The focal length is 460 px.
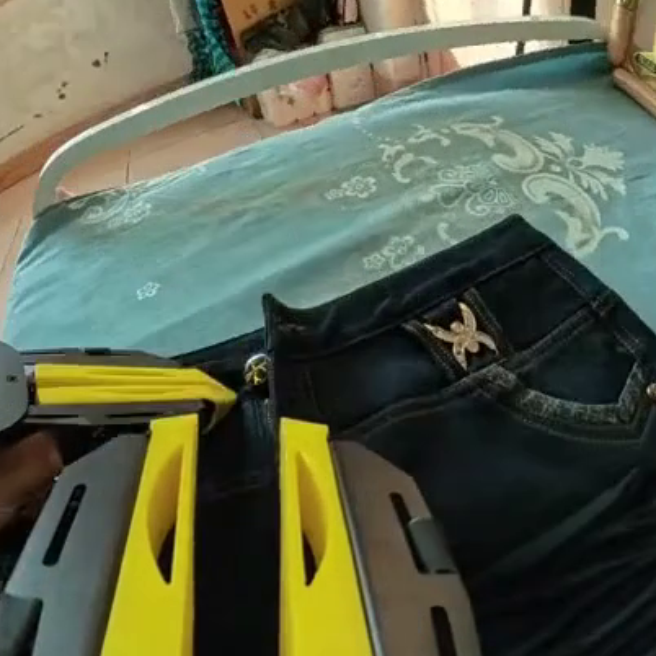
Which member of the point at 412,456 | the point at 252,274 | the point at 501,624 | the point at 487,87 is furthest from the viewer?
the point at 487,87

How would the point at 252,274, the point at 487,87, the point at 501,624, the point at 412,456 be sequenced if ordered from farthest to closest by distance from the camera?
the point at 487,87 → the point at 252,274 → the point at 412,456 → the point at 501,624

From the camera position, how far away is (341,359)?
0.41m

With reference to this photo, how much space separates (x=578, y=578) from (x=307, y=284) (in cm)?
38.0

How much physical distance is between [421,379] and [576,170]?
0.45 m

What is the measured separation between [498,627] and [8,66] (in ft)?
12.40

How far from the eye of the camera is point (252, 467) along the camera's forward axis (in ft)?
1.15

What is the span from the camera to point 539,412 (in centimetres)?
35.3

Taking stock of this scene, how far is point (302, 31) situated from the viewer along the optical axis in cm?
211.8

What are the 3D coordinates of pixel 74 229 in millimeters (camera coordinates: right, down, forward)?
(-396, -176, 665)

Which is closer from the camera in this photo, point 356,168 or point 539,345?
point 539,345

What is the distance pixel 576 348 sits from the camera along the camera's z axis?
0.39m

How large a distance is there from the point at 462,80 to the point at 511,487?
75.1 centimetres

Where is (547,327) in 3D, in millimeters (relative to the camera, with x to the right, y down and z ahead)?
(201, -8, 405)

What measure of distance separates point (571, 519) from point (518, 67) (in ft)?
2.69

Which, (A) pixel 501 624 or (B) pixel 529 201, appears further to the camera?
(B) pixel 529 201

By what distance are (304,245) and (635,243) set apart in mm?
407

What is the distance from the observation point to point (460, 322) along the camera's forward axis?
41.6 centimetres

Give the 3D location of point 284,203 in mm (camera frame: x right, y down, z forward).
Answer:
(-55, -172, 628)

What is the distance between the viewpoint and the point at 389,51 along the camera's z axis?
0.72 meters

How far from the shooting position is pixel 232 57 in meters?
2.28

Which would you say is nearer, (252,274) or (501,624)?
(501,624)

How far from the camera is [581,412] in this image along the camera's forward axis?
347 mm
